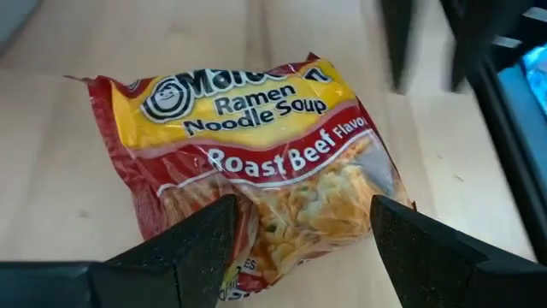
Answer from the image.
> On the wrist camera, does the arm need to shift up or down to be pointed dead at the packet at [265, 137]?
Up.
> The packet at [265, 137] is how far from the camera? A rough figure will do.
117 millimetres.
